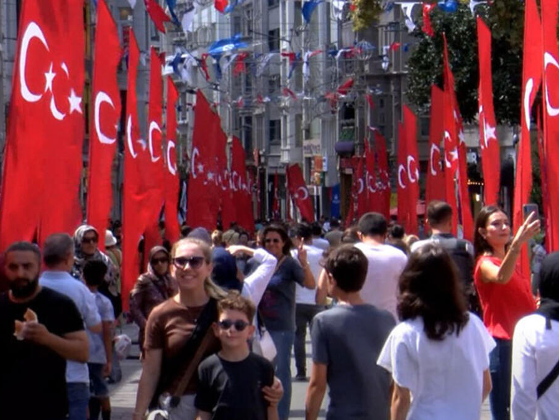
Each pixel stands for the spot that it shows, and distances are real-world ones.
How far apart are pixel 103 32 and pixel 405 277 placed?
27.1 feet

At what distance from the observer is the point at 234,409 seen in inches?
265

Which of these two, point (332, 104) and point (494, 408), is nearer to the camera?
point (494, 408)

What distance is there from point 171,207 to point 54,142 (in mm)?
8548

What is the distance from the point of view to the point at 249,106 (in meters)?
64.8

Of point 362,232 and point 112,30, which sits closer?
point 362,232

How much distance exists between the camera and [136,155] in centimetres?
1656

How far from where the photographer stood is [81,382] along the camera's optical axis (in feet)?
30.0

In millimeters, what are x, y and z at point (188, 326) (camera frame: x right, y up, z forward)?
(-401, -512, 7041)

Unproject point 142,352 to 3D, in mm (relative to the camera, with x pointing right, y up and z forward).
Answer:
(-791, -822, 9223)

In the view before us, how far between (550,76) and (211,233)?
9.14m

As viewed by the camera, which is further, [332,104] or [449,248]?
[332,104]

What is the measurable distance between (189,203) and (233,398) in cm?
1815

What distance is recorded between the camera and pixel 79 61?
12.4m

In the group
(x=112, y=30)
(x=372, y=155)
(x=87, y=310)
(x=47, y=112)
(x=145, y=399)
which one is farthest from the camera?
(x=372, y=155)

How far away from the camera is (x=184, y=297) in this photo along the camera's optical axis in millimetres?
7123

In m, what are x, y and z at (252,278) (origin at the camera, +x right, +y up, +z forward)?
(-0.18, -0.47, 10.91)

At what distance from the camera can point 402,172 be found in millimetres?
31153

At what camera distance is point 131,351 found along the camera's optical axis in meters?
19.4

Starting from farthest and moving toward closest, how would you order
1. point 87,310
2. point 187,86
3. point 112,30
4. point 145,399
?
point 187,86 → point 112,30 → point 87,310 → point 145,399

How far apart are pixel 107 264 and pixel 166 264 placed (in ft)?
2.25

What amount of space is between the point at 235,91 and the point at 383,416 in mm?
62129

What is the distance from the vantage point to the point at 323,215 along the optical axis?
76.1 meters
